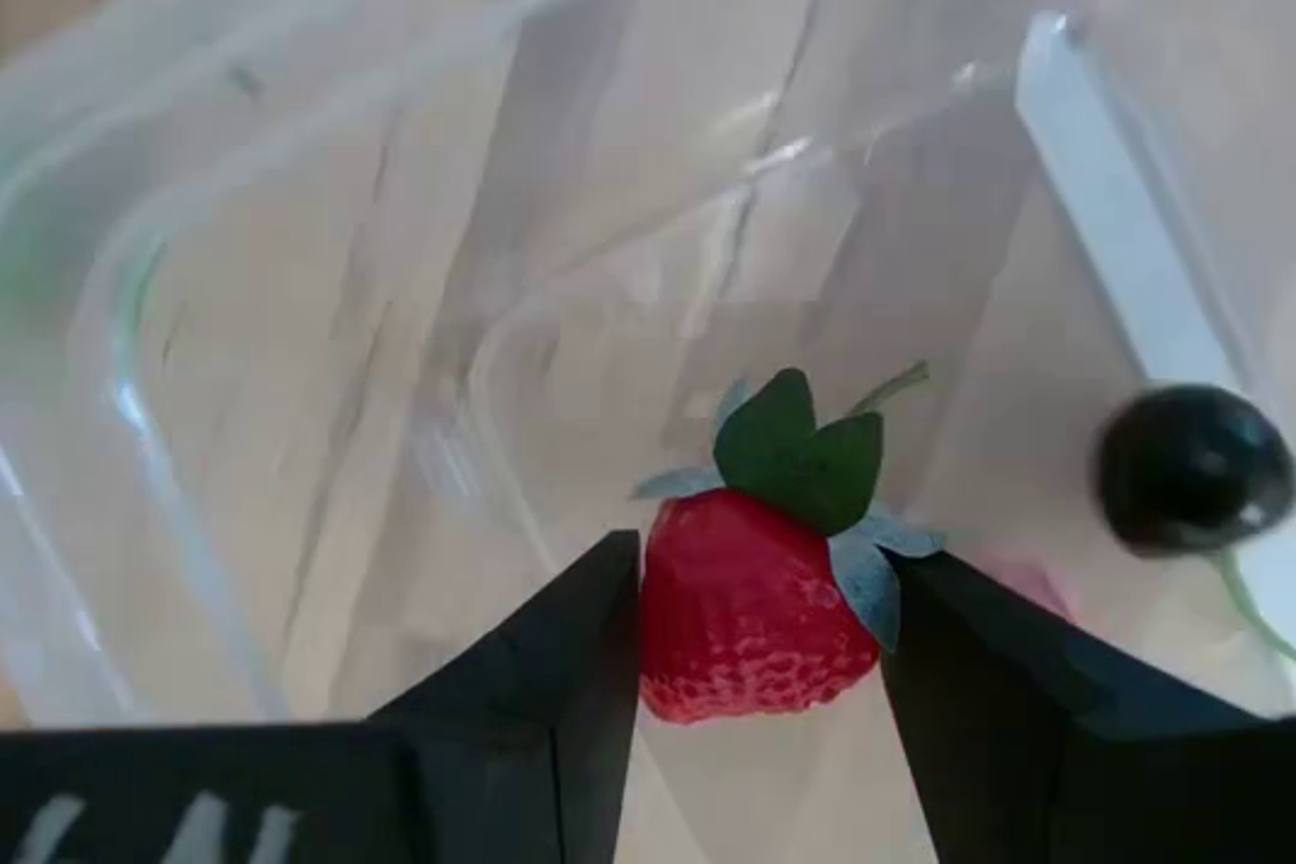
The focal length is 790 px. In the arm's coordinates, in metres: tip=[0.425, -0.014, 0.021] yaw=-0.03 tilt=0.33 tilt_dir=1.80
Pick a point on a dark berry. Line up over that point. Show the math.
Dark berry: pixel (1192, 467)
Going straight down, the gripper lands at: (761, 563)
Offset right in the picture ≈ 0.067 m
Offset up in the picture ≈ 0.012 m
Picture right, in the arm's axes = (cos(yaw), sin(yaw)) = (cos(-0.03), sin(-0.03)) = (1.000, -0.030)
Picture up, in the arm's axes = (-sin(yaw), cos(yaw)) = (0.030, 1.000)
Move = offset right * picture right + offset up * picture up = 0.067 * (1.000, -0.030) + 0.012 * (0.030, 1.000) = (0.067, 0.010) m
Goal = tip + move = (0.425, -0.014) + (0.067, 0.010) = (0.492, -0.004) m
Length of the move = sqrt(0.067^2 + 0.010^2) = 0.068 m
Lined up already (within 0.02 m)? 0.068 >= 0.02, so no
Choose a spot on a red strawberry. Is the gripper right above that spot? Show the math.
Red strawberry: pixel (741, 607)
Going straight down, the gripper lands at: (761, 563)
Offset right in the picture ≈ -0.002 m
Offset up in the picture ≈ -0.002 m
Picture right, in the arm's axes = (cos(yaw), sin(yaw)) = (cos(-0.03), sin(-0.03)) = (1.000, -0.030)
Picture up, in the arm's axes = (-sin(yaw), cos(yaw)) = (0.030, 1.000)
Move = offset right * picture right + offset up * picture up = -0.002 * (1.000, -0.030) + (-0.002) * (0.030, 1.000) = (-0.002, -0.002) m
Goal = tip + move = (0.425, -0.014) + (-0.002, -0.002) = (0.423, -0.016) m
Length of the move = sqrt((-0.002)^2 + (-0.002)^2) = 0.003 m
Lined up (within 0.02 m)? 0.003 < 0.02, so yes
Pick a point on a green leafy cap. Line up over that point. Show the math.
Green leafy cap: pixel (794, 452)
Going straight down, the gripper lands at: (761, 563)
Offset right in the picture ≈ 0.005 m
Offset up in the picture ≈ 0.016 m
Picture right, in the arm's axes = (cos(yaw), sin(yaw)) = (cos(-0.03), sin(-0.03)) = (1.000, -0.030)
Picture up, in the arm's axes = (-sin(yaw), cos(yaw)) = (0.030, 1.000)
Move = offset right * picture right + offset up * picture up = 0.005 * (1.000, -0.030) + 0.016 * (0.030, 1.000) = (0.005, 0.016) m
Goal = tip + move = (0.425, -0.014) + (0.005, 0.016) = (0.430, 0.002) m
Length of the move = sqrt(0.005^2 + 0.016^2) = 0.017 m
Lined up already (within 0.02 m)? 0.017 < 0.02, so yes
